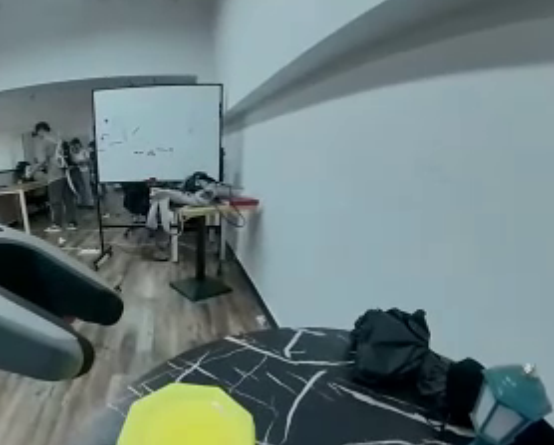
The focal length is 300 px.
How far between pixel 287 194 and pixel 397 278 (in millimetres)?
1008

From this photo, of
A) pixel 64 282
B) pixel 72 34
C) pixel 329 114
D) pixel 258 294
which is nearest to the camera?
pixel 64 282

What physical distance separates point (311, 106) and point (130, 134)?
6.176 feet

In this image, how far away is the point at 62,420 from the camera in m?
0.85

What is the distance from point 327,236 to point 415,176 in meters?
0.54

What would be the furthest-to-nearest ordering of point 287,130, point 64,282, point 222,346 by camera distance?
point 287,130 → point 222,346 → point 64,282

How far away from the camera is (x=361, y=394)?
0.44 m

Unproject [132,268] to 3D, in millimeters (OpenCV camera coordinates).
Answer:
(-1373, 401, 2641)

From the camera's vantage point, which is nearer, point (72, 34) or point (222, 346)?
point (222, 346)

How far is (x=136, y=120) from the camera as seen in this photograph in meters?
2.65

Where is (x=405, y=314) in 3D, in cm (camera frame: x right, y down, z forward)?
(25.7, 16.6, 57.9)

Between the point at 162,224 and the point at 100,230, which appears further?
the point at 100,230

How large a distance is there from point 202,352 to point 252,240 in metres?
2.08

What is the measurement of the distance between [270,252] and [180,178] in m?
1.28

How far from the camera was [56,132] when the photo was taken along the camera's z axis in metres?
3.70

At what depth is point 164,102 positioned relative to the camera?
2.69 meters

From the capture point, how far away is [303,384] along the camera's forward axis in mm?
446

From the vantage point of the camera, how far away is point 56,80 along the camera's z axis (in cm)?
321.0

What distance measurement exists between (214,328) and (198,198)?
0.89 meters

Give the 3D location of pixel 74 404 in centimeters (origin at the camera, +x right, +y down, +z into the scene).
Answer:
(-87.0, 78.1, 95.0)

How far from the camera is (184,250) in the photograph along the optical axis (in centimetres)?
327.5

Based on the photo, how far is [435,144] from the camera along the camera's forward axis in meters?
0.83

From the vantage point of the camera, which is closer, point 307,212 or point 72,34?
point 307,212
